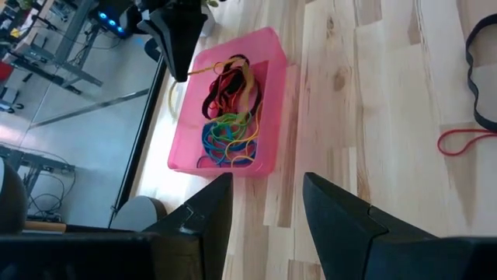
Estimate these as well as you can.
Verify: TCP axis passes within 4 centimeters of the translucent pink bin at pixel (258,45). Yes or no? no
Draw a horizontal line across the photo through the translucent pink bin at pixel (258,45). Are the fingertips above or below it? Below.
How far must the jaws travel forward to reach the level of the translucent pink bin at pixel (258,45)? Approx. 41.0 centimeters.
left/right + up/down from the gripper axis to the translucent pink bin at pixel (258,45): 0.3 centimeters to the right, then 6.5 centimeters up.
